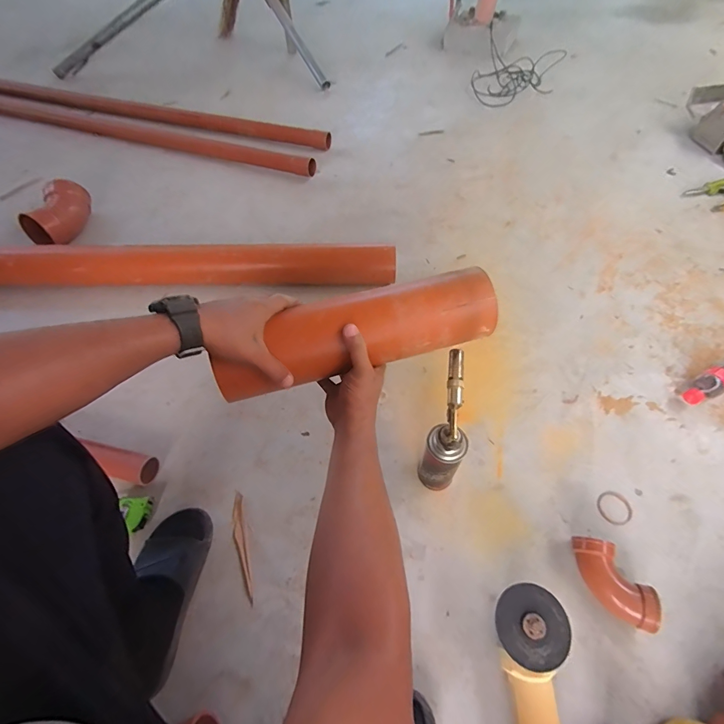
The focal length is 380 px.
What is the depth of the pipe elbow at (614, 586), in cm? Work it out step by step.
Endpoints: (573, 537), (658, 631)
Physical span ≈ 20.8 cm
Span in pixels = √((658 − 573)² + (631 − 537)²) = 127 px
Distance from the camera = focal length × physical span / span in pixels = 380 × 20.8 / 127 = 62.2 cm
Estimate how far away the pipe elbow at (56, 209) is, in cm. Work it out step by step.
Endpoints: (18, 215), (90, 214)
Physical span ≈ 21.0 cm
Span in pixels = √((90 − 18)² + (215 − 214)²) = 72 px
Distance from the camera = focal length × physical span / span in pixels = 380 × 21.0 / 72 = 110.8 cm
